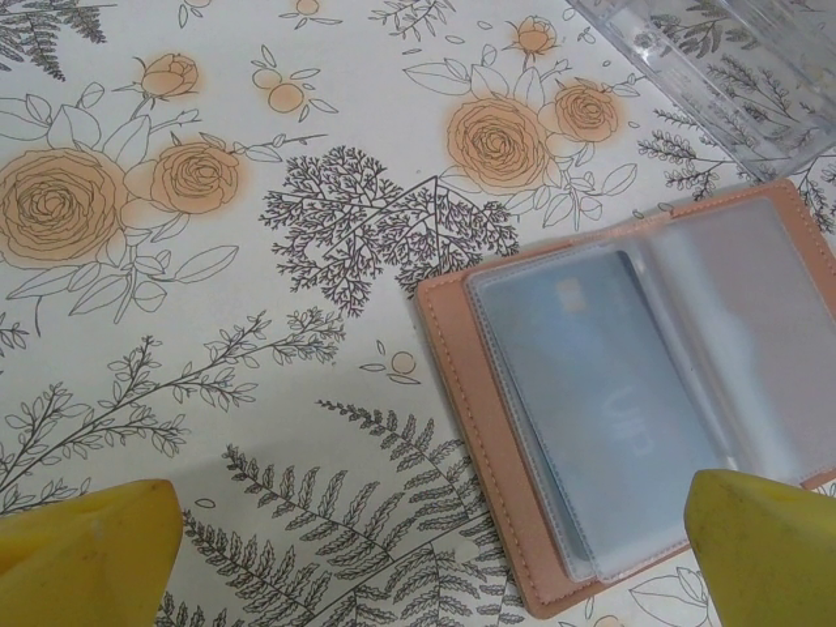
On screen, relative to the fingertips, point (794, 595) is lower.
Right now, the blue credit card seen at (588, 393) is 8.2cm from the gripper tips.
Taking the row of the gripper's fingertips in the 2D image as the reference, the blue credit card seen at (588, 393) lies above it.
